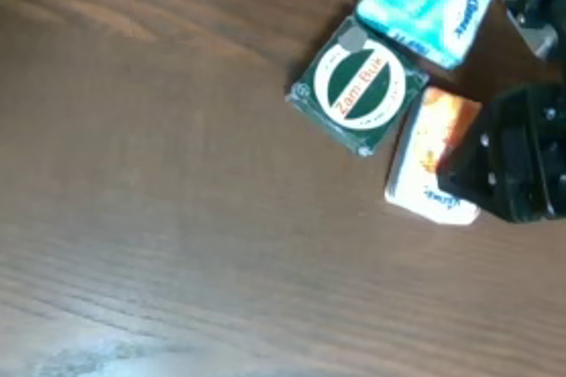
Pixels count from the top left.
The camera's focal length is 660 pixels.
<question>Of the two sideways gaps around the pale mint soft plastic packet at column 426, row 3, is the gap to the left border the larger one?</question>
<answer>Yes.</answer>
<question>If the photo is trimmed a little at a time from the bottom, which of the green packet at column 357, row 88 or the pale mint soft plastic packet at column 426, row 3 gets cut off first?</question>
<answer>The green packet.</answer>
